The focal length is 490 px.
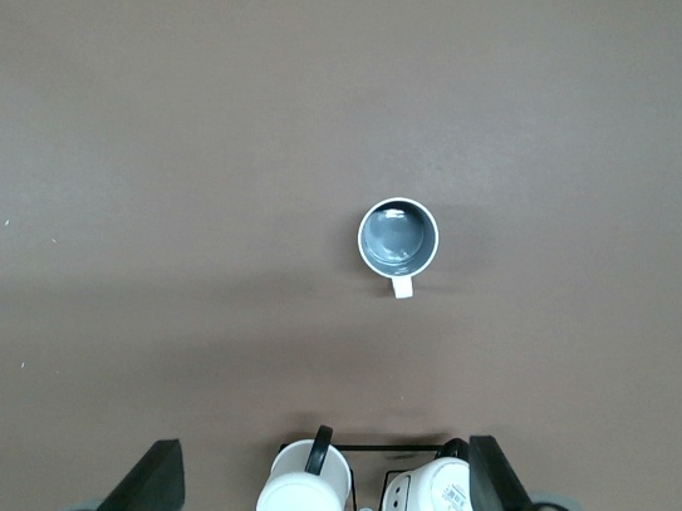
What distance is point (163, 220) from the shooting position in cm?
60.6

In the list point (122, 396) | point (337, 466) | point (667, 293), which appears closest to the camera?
point (337, 466)

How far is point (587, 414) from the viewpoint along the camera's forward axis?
1.934ft

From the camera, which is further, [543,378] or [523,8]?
[543,378]

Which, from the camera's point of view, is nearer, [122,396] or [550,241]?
[550,241]

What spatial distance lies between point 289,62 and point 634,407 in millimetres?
595

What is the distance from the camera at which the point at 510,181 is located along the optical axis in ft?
1.86

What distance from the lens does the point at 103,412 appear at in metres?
0.64

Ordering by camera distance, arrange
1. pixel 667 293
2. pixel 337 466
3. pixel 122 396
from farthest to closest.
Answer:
pixel 122 396 → pixel 667 293 → pixel 337 466

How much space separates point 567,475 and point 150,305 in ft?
1.88

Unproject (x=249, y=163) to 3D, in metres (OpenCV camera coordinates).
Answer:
(-0.110, -0.110, 0.590)

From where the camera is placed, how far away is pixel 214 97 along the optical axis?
0.58 metres

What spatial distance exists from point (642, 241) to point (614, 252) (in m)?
0.03

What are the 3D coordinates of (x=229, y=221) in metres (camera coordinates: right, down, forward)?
(-0.136, -0.041, 0.600)

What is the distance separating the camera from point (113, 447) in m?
0.64

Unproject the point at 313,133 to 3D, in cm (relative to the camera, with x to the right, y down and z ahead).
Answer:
(-3.2, -14.4, 58.1)

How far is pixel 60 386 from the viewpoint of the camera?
640 mm

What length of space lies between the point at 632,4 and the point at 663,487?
0.59 meters

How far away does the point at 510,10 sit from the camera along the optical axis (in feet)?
1.80

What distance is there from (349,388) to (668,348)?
0.40 meters

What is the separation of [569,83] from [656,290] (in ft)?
0.88

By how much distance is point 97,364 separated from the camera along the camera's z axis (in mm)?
633

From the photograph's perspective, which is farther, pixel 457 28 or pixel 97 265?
pixel 97 265
